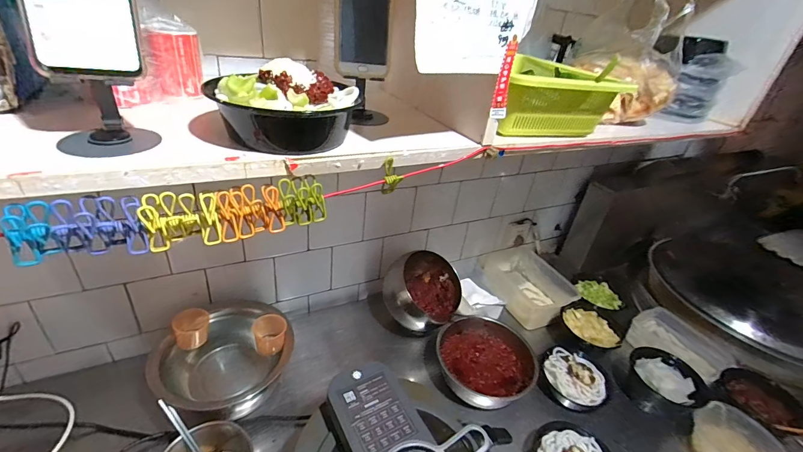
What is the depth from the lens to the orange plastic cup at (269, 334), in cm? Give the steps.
Edge pixels: (269, 313), (269, 355)
True size parallel to the image plane ≈ 9.3 cm
Size in the image = 355 − 313 = 42 px
Focal length ≈ 360 px
Depth = focal length × true size / size in the image = 360 × 9.3 / 42 = 79.7 cm
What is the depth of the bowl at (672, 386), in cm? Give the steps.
Edge pixels: (623, 388), (708, 388)
True size parallel to the image plane ≈ 22.0 cm
Size in the image = 708 − 623 = 85 px
Depth = focal length × true size / size in the image = 360 × 22.0 / 85 = 93.2 cm
